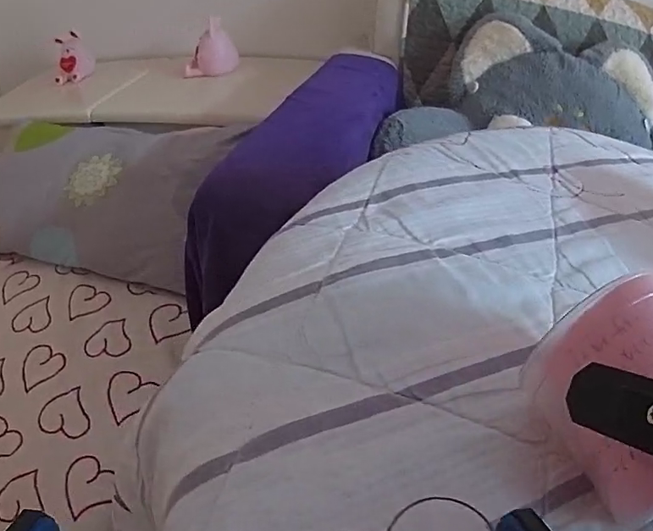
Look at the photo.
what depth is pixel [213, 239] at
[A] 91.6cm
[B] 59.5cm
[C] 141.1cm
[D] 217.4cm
[B] 59.5cm
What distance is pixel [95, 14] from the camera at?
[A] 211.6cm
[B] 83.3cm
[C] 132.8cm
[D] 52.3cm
[C] 132.8cm
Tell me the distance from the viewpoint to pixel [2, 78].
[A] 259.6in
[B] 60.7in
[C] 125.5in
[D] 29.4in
[B] 60.7in
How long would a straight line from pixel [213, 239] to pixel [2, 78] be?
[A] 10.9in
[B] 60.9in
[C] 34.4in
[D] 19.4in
[B] 60.9in
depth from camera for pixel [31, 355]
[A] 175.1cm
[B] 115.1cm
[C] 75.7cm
[C] 75.7cm
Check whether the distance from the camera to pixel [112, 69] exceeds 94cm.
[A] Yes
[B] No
[A] Yes
